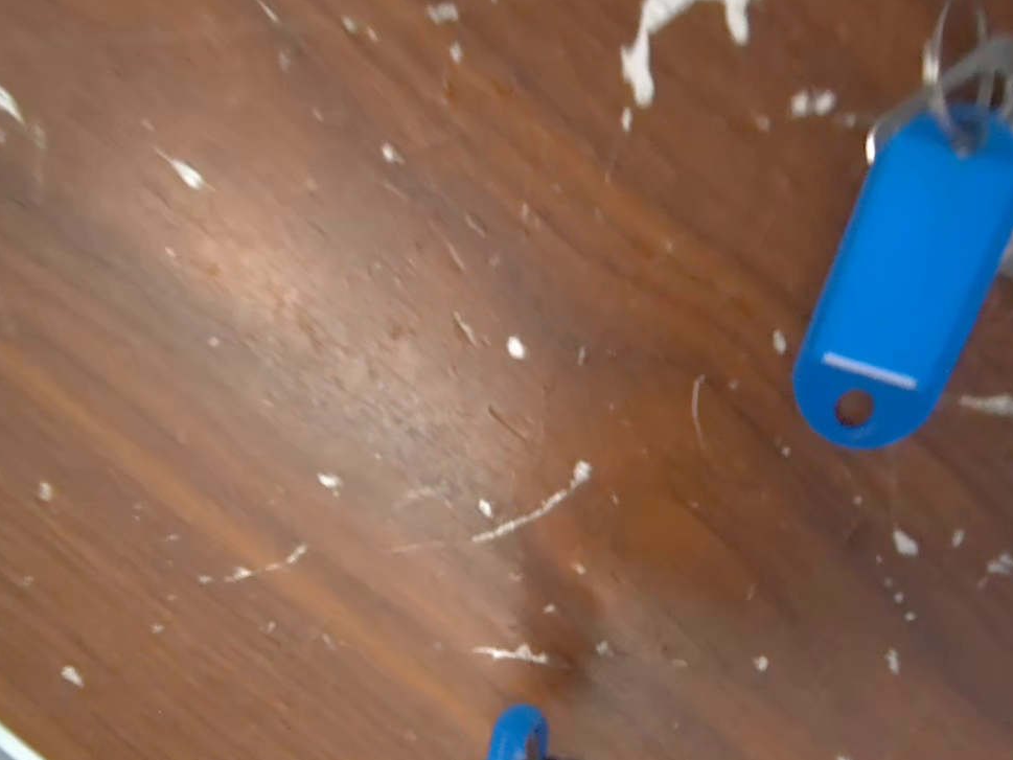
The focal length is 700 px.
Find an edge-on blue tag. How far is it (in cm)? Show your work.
Position in the image: (938, 213)
Opposite edges: (840, 247), (980, 306)
Size in pixels = sqrt((980 - 840)^2 + (306 - 247)^2) = 152 px
Physical size: about 2.3 cm
Depth = focal length * physical size / size in pixels = 700 * 2.3 / 152 = 10.6 cm
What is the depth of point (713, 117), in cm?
11.3
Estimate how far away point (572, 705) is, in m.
0.139
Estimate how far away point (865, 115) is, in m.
0.110
